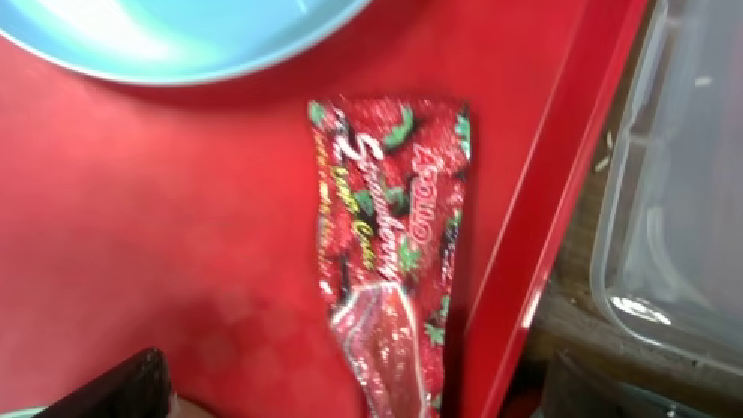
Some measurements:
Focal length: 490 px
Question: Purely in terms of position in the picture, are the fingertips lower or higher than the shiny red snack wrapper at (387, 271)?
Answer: lower

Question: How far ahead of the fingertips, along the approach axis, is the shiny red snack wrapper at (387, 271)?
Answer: 2.9 inches

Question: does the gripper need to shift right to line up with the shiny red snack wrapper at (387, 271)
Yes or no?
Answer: yes

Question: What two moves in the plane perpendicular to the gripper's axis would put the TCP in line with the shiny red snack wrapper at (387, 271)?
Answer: right by 0.4 inches, down by 1.0 inches

